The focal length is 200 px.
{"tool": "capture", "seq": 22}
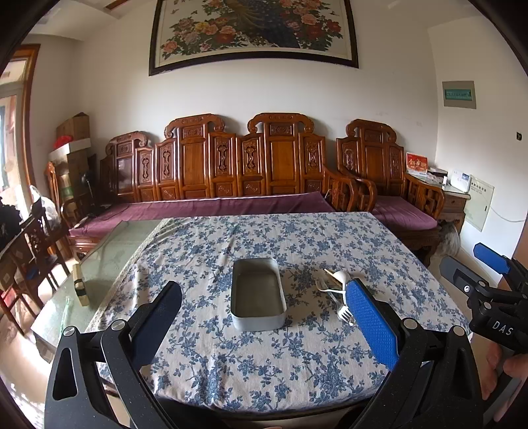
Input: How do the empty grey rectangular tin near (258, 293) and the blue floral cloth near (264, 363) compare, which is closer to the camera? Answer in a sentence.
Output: The closer one is the blue floral cloth.
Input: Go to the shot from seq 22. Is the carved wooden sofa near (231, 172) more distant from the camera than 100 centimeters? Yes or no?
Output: yes
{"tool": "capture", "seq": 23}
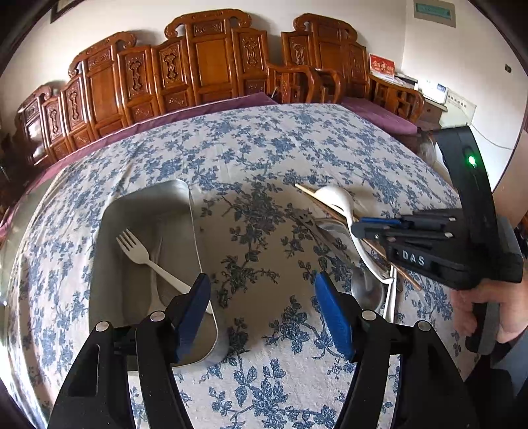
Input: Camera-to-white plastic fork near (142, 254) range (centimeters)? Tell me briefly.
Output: Somewhere near 21.2 centimeters.
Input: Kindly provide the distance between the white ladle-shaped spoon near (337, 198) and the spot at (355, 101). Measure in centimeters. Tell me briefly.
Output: Roughly 124.6 centimeters in a straight line.
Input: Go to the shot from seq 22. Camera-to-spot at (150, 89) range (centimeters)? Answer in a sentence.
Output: Its depth is about 128.1 centimeters.
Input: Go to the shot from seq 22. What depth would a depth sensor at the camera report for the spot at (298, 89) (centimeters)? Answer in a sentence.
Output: I'd estimate 135.5 centimeters.
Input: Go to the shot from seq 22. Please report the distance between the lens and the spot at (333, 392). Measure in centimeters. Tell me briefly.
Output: 26.3 centimeters from the camera.
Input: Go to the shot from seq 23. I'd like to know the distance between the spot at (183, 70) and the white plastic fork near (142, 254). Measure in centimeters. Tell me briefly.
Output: Around 118.1 centimeters, point to point.
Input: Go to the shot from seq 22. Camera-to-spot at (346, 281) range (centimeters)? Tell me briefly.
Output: 51.1 centimeters.
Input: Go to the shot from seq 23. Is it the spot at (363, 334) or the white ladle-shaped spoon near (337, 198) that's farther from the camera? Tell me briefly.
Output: The white ladle-shaped spoon near (337, 198), I'd say.
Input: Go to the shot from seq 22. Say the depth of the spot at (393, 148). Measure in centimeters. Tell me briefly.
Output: Roughly 147.3 centimeters.
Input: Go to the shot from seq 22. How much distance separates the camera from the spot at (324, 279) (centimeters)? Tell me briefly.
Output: Close to 56.1 centimeters.
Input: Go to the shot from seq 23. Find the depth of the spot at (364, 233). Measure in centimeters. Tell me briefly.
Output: Looks like 19.6 centimeters.
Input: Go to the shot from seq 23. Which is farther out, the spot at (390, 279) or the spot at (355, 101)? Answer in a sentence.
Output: The spot at (355, 101) is the more distant one.
